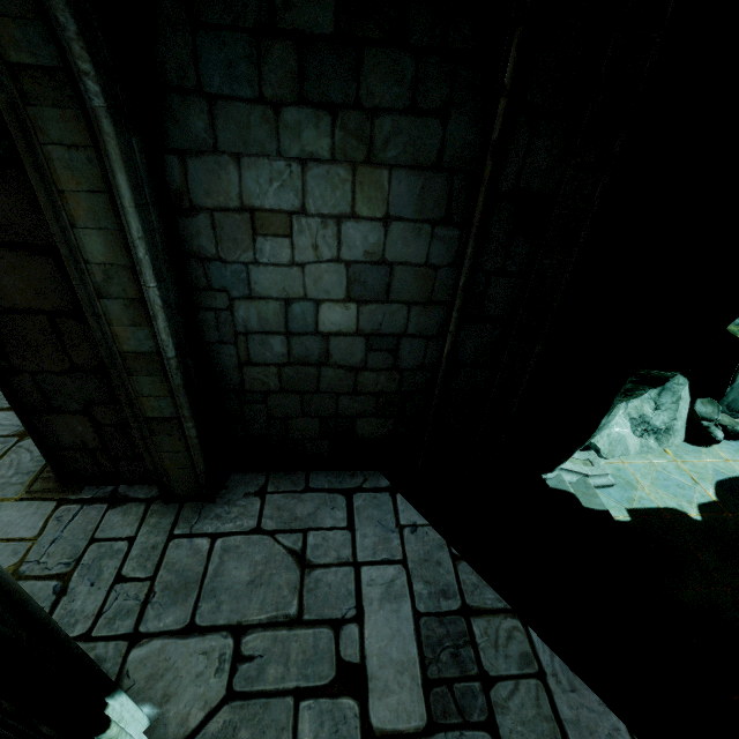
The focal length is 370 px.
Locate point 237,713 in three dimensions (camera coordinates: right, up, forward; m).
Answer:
(-0.92, -2.38, 2.56)

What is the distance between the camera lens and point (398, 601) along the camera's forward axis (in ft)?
10.6

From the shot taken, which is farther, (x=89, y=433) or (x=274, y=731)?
(x=89, y=433)

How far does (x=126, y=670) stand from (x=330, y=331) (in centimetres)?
297

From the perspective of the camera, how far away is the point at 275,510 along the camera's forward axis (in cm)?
385

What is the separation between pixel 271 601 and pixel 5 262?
325 centimetres

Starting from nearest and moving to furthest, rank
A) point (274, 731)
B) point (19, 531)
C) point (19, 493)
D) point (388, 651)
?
point (274, 731) → point (388, 651) → point (19, 531) → point (19, 493)

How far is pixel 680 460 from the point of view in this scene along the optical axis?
833 centimetres

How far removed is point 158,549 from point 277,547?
1086 mm

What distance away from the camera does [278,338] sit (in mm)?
3232

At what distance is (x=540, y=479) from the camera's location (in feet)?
22.0

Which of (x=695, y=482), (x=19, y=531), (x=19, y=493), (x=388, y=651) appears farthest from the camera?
(x=695, y=482)

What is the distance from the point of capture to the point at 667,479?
7824mm

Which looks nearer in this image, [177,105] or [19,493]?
[177,105]

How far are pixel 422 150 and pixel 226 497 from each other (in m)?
3.69

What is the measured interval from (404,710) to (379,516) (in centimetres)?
154

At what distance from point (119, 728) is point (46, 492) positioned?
2.75 m

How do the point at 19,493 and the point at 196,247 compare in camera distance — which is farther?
the point at 19,493

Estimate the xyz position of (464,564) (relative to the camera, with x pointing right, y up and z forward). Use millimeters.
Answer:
(910, -1858, 3529)

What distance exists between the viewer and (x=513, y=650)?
2.98 metres

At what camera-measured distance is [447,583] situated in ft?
11.1

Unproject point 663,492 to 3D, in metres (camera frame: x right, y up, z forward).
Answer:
(6.00, -2.51, 7.54)

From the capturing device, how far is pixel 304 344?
10.8 feet
